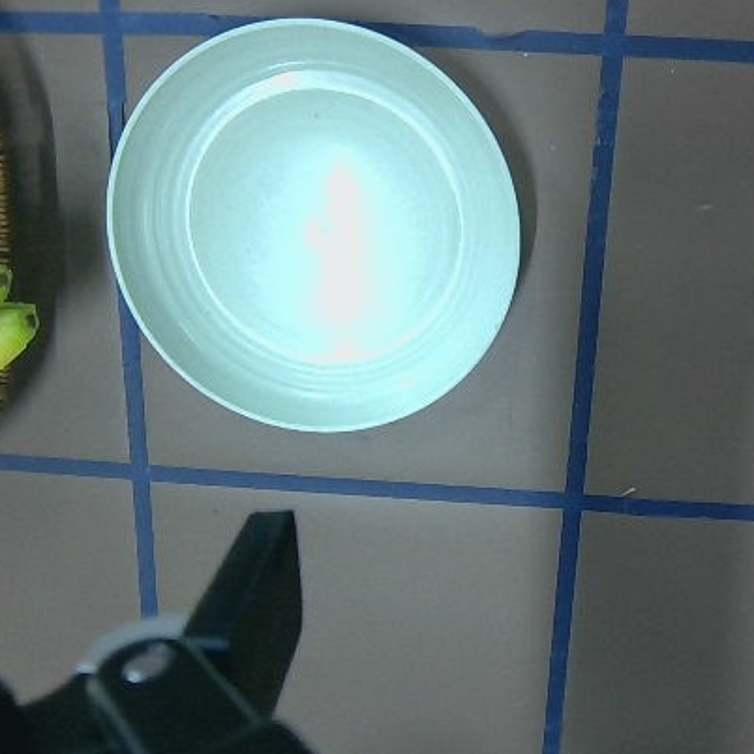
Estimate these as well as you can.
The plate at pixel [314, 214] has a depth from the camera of 43.0 centimetres.
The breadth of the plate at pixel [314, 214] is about 19.4 centimetres.
